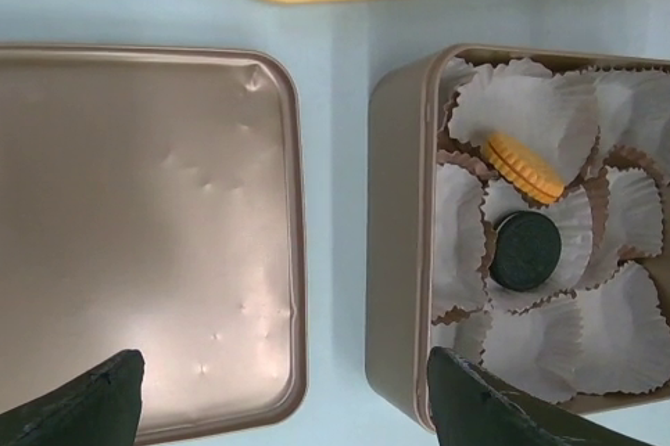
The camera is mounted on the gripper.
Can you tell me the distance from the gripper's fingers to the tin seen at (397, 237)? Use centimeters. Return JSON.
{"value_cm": 13.3}

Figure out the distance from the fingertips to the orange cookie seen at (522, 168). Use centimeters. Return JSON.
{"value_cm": 18.7}

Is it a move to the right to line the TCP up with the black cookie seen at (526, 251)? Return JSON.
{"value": true}

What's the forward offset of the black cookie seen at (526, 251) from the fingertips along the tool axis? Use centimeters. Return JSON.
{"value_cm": 13.4}

